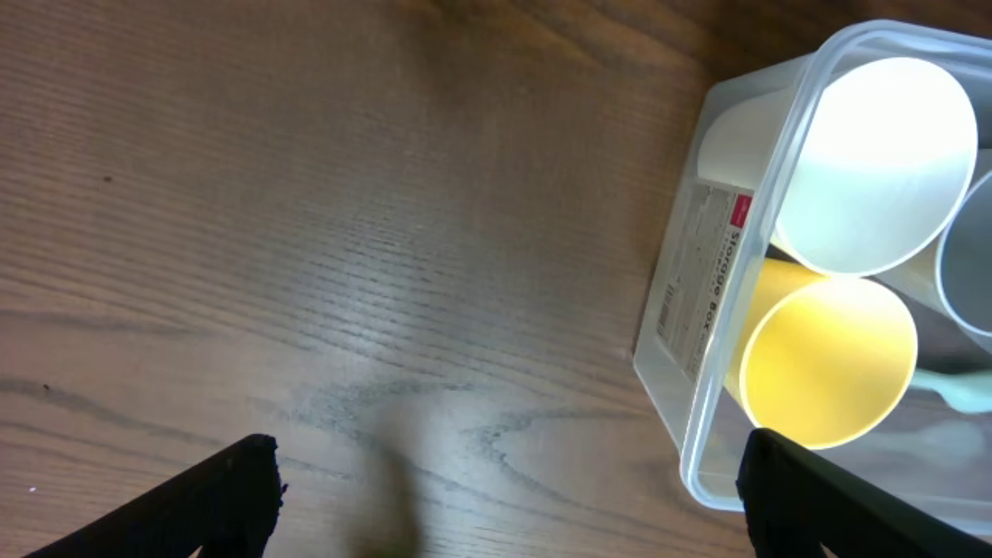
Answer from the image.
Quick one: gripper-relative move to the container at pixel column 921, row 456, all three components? 28.4 cm right, 18.2 cm down and 17.9 cm forward.
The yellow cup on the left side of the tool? No.
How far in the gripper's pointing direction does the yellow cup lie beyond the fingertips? 12.3 cm.
